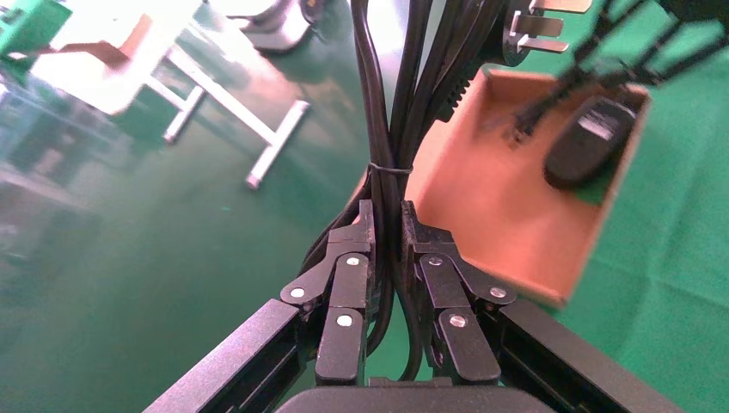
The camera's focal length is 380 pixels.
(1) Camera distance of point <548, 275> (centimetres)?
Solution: 38.3 cm
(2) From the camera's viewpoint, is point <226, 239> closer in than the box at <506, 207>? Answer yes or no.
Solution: no
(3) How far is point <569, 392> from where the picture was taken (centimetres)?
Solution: 8.5 cm
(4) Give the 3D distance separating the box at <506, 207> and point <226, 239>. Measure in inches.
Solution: 17.1 in
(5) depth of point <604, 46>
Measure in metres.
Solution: 0.451 m
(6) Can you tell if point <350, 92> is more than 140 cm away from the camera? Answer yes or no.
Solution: no
